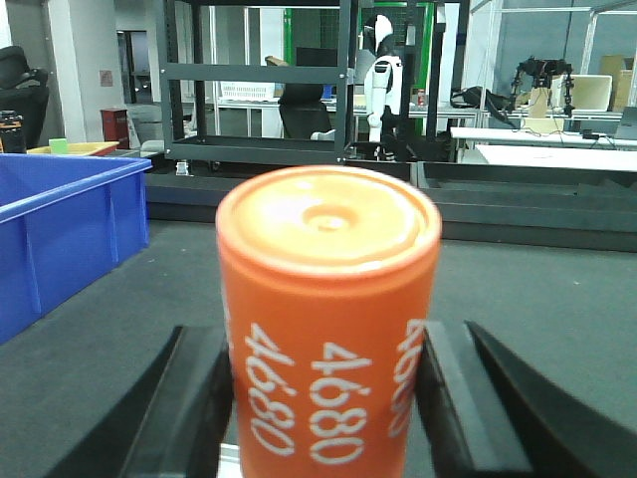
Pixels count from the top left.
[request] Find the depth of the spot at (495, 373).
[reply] Looks like 0.094 m.
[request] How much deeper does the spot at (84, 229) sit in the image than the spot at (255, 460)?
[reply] by 0.662 m
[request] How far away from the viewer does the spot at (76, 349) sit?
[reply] It's roughly 0.631 m from the lens.
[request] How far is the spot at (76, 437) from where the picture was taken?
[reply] 0.483 m.
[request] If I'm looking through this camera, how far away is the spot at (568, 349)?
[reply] Looks like 0.640 m.
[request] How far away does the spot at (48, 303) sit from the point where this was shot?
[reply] 0.709 m, roughly.
